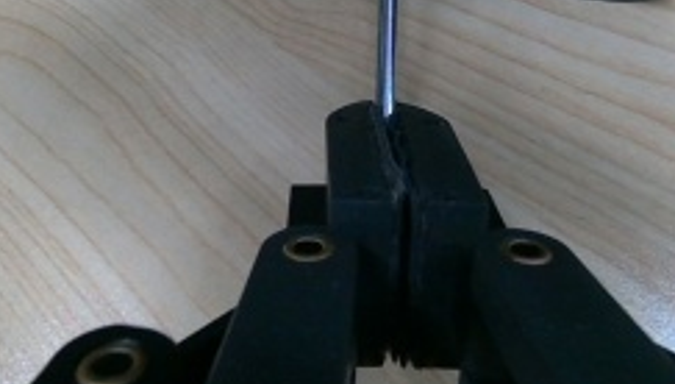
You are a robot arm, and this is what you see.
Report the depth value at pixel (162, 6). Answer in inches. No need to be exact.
Relative to the camera, pixel (162, 6) sits at a depth of 5in.
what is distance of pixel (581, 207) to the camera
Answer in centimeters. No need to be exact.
Pixel (581, 207) is at a depth of 11cm.
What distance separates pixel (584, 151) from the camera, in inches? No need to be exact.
Pixel (584, 151) is at a depth of 5in.
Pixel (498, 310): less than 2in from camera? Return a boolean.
False
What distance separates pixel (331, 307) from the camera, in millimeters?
The distance between the lens and pixel (331, 307) is 63mm.
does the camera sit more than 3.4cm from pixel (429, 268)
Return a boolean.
True
